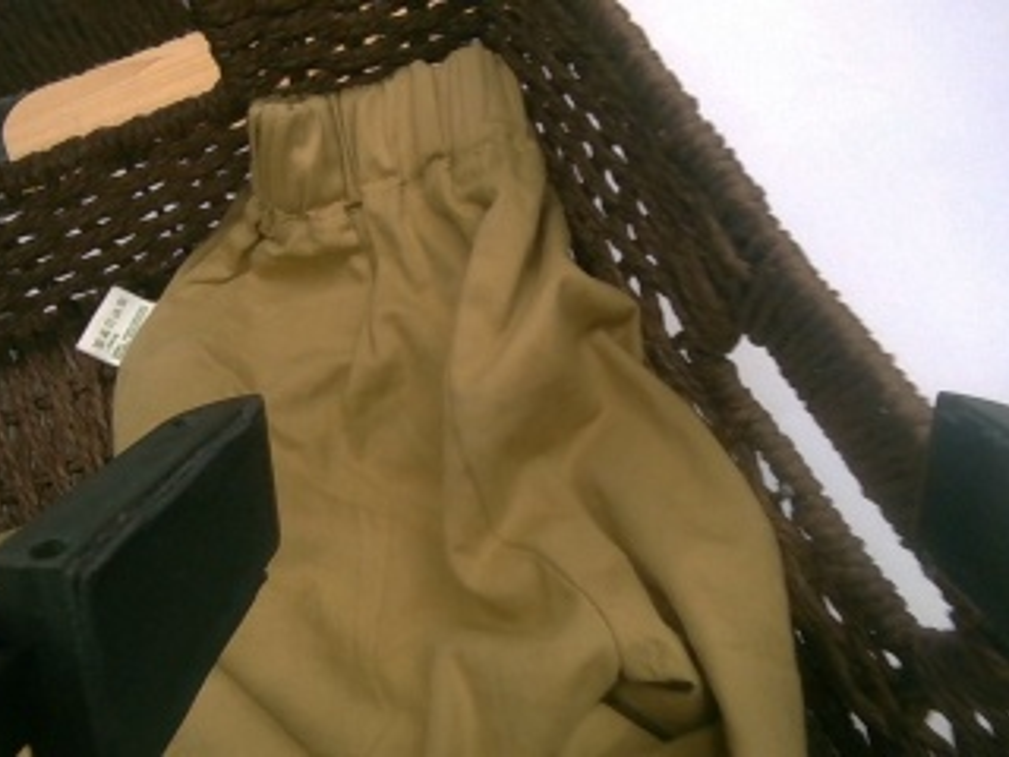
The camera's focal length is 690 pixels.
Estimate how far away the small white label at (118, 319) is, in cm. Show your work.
Physical size ~ 2.5 cm
Edge pixels: (97, 356), (134, 294)
Apparent size = sqrt((134 - 97)**2 + (356 - 294)**2) = 72 px
Distance from the camera = focal length * physical size / apparent size = 690 * 2.5 / 72 = 24.0 cm
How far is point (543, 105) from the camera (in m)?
0.211
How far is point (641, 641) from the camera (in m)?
0.158
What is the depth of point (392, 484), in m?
0.216
